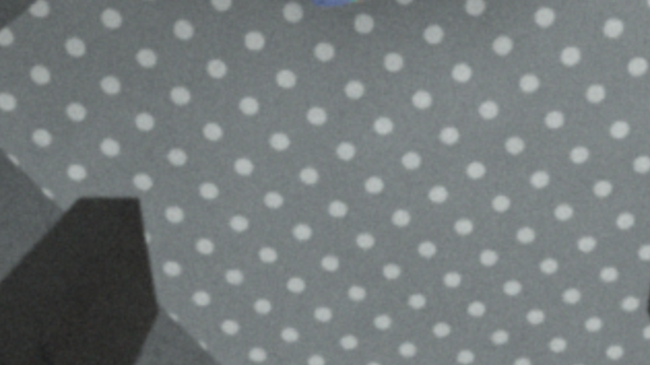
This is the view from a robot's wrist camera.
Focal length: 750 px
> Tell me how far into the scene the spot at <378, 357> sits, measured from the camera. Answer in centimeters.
approximately 31 centimeters
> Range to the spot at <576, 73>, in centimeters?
approximately 25 centimeters
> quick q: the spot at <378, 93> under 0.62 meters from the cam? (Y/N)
Y
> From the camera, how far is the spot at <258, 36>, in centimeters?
approximately 26 centimeters
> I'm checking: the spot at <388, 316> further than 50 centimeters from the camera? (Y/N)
N
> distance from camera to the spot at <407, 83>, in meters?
approximately 0.26 meters
